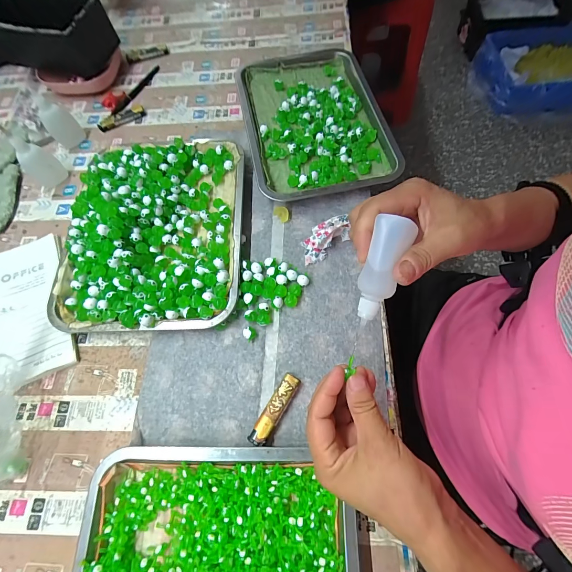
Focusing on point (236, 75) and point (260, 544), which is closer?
point (260, 544)

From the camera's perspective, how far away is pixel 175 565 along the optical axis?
276mm

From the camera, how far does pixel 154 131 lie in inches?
19.44

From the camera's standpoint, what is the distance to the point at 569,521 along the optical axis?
0.16 m

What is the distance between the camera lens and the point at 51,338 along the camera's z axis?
0.37 m

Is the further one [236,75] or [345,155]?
[236,75]

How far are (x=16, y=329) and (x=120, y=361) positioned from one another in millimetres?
145

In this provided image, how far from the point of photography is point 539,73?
116.2 cm

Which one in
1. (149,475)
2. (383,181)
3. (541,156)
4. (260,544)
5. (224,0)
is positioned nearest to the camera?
(260,544)

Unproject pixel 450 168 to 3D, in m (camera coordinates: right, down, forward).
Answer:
(0.637, -0.456, 1.145)

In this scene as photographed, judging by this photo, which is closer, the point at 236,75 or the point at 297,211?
the point at 297,211

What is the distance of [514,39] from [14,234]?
1.71m

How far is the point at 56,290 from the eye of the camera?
377 mm

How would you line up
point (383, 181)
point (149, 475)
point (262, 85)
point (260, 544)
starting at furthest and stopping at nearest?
point (262, 85) → point (383, 181) → point (149, 475) → point (260, 544)

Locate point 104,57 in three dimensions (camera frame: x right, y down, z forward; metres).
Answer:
(-0.310, -0.389, 0.504)

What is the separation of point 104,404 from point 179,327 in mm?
122

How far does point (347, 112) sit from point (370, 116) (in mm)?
36

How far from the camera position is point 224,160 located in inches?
17.59

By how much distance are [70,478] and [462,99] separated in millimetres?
1597

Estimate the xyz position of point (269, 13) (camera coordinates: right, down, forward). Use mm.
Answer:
(-30, -493, 535)

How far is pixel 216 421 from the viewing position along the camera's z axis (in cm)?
33.0

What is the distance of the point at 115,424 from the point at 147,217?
258mm

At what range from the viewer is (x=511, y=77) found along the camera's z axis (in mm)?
1137
